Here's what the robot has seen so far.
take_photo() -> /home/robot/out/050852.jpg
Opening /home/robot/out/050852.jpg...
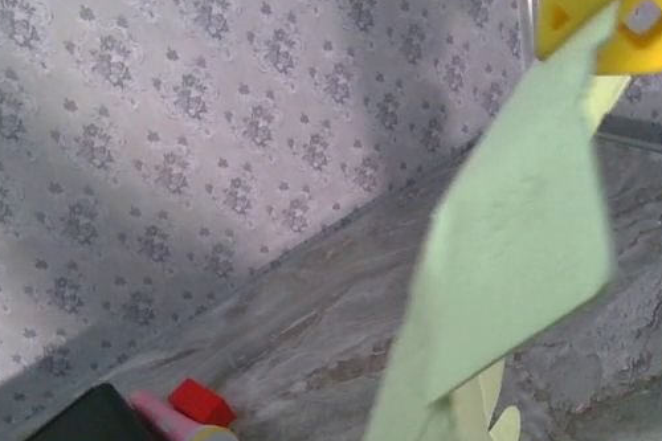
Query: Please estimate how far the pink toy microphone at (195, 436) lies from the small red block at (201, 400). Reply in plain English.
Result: The Euclidean distance from the pink toy microphone at (195, 436) to the small red block at (201, 400) measures 6.0 centimetres.
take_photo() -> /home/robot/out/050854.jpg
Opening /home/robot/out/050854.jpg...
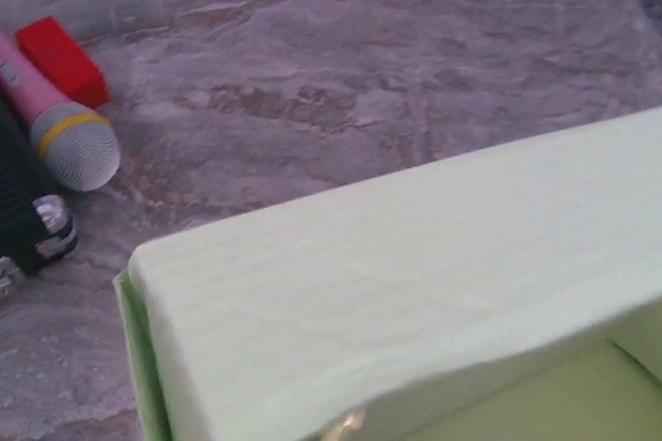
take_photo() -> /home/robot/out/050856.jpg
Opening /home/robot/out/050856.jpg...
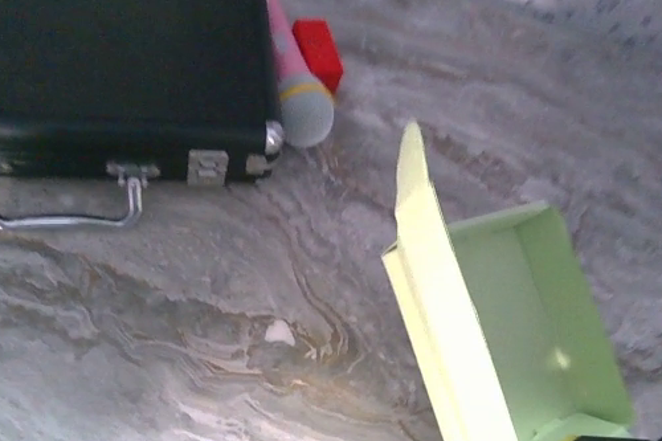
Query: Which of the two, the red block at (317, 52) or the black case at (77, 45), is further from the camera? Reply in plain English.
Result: Measured from the camera, the farther of the red block at (317, 52) and the black case at (77, 45) is the red block.
